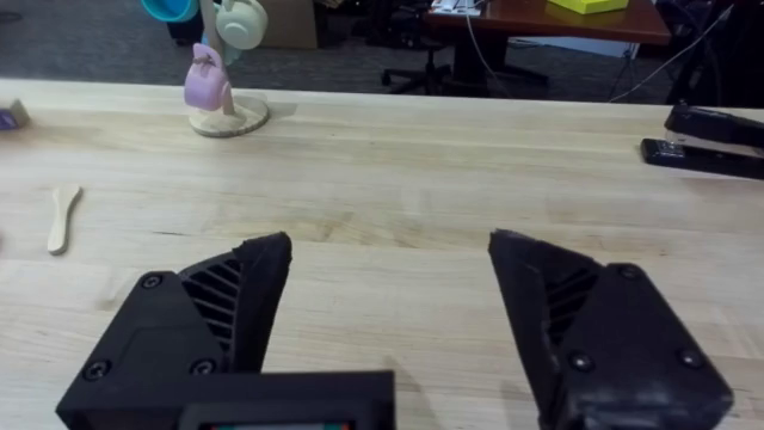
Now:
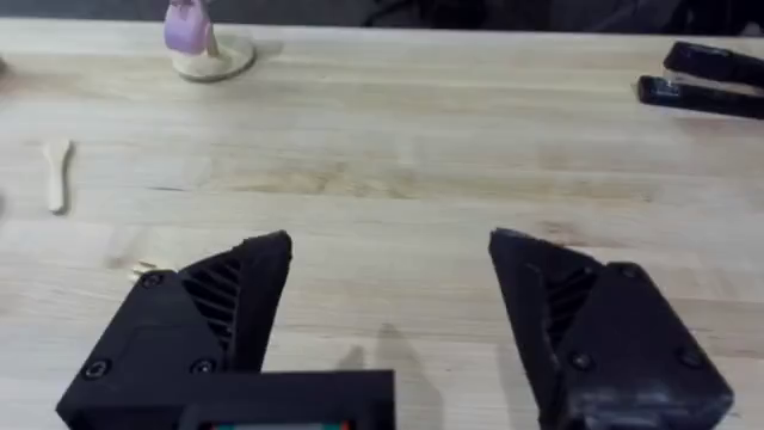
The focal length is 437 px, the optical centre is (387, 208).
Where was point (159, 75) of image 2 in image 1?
[174, 131]
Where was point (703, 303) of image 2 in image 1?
[734, 361]
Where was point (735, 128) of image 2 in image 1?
[742, 188]
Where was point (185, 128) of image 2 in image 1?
[194, 177]
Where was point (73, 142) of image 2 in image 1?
[82, 188]
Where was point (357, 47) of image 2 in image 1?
[366, 110]
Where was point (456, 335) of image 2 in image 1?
[467, 388]
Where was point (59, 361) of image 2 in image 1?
[31, 407]
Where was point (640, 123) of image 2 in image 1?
[646, 182]
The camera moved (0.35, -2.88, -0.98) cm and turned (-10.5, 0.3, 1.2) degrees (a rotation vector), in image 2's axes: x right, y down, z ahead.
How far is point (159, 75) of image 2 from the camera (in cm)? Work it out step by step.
In image 1: (174, 131)
Lens distortion: small
Corrected for the turn = (174, 131) rotated by (10.5, -0.3, -1.2) degrees = (158, 49)
Shift in y = 49 - 75 = -26 px
Pixels from centre = 49 - 208 = -159 px
Depth = (focal length * move down - pixels from centre * move ahead) / shift = (437 * (-2.88) - (-159) * (-0.98)) / (-26) = (-1258.56 - 155.82) / (-26) = -1414.38 / (-26) = 54.4 cm
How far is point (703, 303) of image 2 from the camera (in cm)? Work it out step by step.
In image 1: (734, 361)
Lens distortion: small
Corrected for the turn = (734, 361) rotated by (10.5, -0.3, -1.2) degrees = (718, 268)
Shift in y = 268 - 303 = -35 px
Pixels from centre = 268 - 208 = 60 px
Depth = (focal length * move down - pixels from centre * move ahead) / shift = (437 * (-2.88) - 60 * (-0.98)) / (-35) = (-1258.56 - (-58.8)) / (-35) = -1199.76 / (-35) = 34.3 cm
